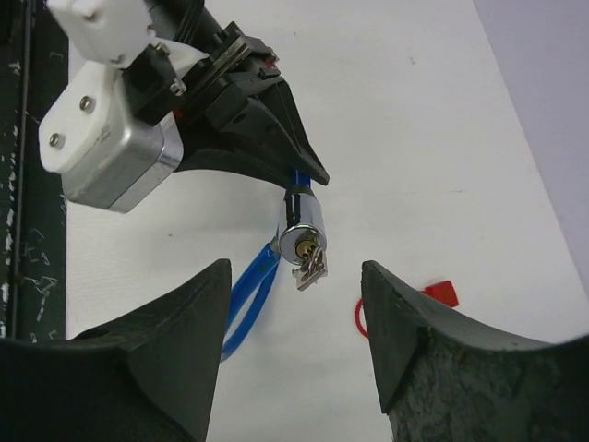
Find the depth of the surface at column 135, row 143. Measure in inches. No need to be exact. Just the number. 5
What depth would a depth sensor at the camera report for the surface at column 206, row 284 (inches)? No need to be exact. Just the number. 4
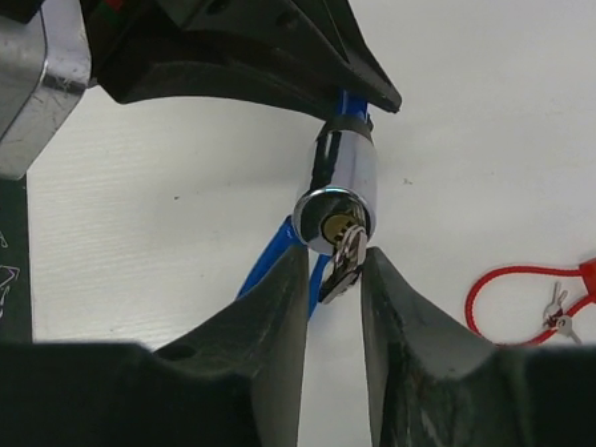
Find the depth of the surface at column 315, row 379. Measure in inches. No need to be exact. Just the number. 14
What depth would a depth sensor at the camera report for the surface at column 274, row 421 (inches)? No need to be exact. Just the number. 3
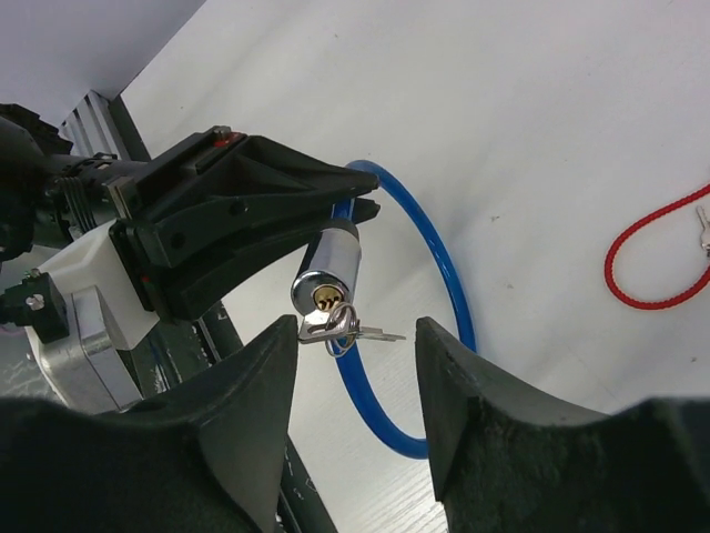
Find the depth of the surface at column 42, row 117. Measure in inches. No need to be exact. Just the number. 28
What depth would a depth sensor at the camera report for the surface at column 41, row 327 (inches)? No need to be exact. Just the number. 6
